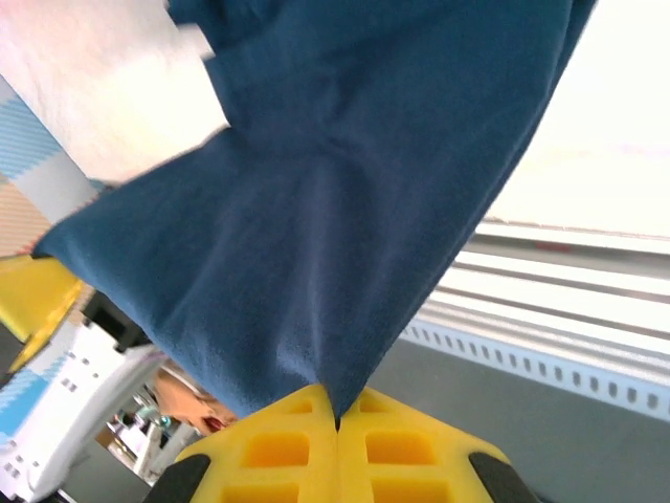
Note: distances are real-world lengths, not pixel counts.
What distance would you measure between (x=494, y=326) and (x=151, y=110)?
0.351 meters

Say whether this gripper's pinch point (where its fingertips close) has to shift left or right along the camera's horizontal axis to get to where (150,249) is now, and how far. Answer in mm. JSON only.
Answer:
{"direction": "left", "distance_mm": 83}

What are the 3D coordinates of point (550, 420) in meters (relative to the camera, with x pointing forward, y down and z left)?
(0.356, 0.146, -0.192)

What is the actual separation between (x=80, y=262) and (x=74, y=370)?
29.7 cm

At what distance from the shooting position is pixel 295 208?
0.614ft

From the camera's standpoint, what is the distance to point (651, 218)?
0.610 feet

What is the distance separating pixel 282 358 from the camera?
0.424ft

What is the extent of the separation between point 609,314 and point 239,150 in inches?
9.34

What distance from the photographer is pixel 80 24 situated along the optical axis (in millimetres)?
345

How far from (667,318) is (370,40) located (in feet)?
0.690

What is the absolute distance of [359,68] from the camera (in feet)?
0.642

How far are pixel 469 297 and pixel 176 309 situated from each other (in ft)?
0.701

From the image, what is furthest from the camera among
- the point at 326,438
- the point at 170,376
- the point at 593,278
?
the point at 170,376

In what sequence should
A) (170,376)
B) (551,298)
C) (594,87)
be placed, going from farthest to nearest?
(170,376) > (551,298) > (594,87)

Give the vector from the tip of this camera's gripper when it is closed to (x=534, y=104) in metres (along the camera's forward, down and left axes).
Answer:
(0.046, -0.086, -0.068)

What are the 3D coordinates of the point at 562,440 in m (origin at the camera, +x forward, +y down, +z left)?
(0.366, 0.169, -0.209)

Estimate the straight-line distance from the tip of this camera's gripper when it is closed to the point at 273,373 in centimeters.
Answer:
4.1

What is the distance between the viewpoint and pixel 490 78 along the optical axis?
149 mm

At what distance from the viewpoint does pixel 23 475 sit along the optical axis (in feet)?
1.367

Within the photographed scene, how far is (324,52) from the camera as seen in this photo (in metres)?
0.209

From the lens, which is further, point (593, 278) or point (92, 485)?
point (92, 485)

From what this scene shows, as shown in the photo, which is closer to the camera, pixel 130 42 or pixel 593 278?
pixel 593 278

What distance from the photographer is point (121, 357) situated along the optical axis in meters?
0.418

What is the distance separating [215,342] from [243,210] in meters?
0.073

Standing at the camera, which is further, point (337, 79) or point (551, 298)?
point (551, 298)

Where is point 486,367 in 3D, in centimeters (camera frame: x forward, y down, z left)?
(35.3, 9.9, -13.5)

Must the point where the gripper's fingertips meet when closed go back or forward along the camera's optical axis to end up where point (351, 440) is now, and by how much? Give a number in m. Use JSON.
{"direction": "back", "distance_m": 0.026}
